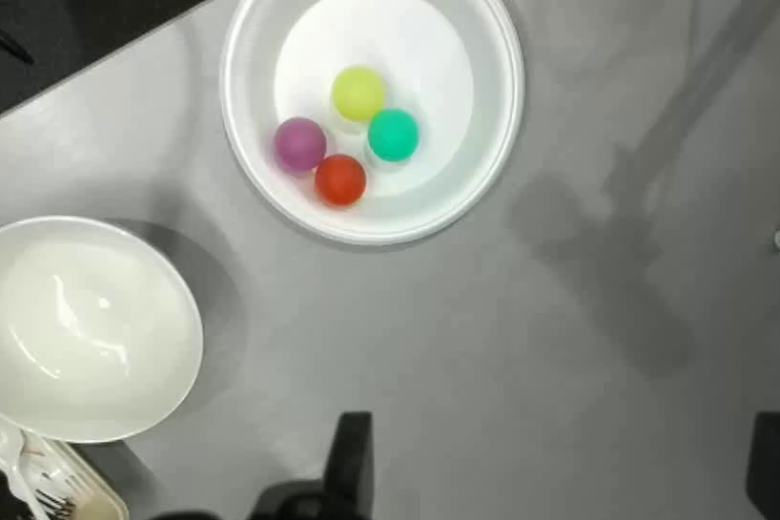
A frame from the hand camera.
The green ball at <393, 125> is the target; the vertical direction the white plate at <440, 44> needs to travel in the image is down.
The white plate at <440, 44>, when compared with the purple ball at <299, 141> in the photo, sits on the right.
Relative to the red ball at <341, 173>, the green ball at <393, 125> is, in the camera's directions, 1.5 in right, 1.4 in up and 0.1 in back.
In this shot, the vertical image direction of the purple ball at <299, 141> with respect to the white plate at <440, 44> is down.
